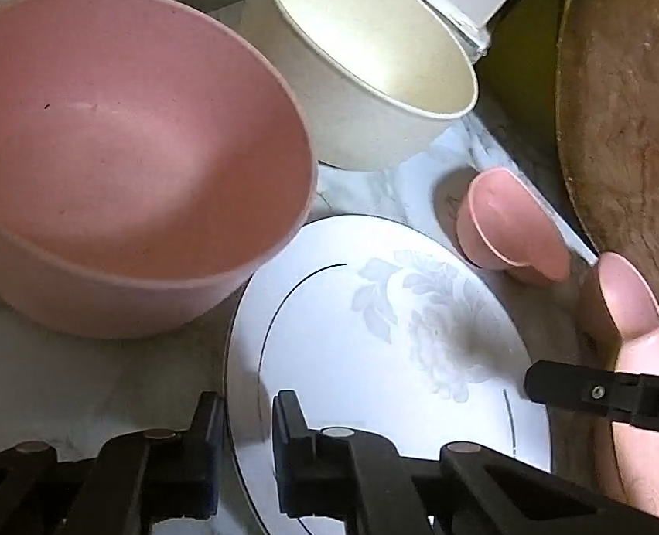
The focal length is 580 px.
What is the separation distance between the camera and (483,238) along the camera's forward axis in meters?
0.271

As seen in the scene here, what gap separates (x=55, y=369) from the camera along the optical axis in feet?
0.517

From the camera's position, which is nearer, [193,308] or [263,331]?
[193,308]

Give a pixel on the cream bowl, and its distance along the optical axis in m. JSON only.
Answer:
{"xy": [371, 62], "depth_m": 0.304}

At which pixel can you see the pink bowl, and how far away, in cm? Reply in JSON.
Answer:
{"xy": [124, 155], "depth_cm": 20.2}

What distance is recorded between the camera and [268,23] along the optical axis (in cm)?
21.6

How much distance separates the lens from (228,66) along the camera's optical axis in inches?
7.40

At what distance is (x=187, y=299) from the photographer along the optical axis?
0.138 m

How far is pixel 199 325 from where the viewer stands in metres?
0.191

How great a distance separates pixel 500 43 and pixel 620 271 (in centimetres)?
17.1

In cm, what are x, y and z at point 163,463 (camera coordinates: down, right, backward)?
(3.5, -2.9, -9.5)

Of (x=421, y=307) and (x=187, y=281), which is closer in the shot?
(x=187, y=281)

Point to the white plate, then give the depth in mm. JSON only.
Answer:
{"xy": [410, 309], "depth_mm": 226}

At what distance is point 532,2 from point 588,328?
201 mm

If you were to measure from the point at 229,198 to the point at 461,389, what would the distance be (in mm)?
117

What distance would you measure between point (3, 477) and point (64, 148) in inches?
5.64

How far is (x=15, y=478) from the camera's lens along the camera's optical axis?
0.242ft

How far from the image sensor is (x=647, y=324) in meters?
0.321

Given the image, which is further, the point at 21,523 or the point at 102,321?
the point at 102,321

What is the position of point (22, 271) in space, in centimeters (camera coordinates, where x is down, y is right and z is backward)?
(0.1, -7.2, -12.3)
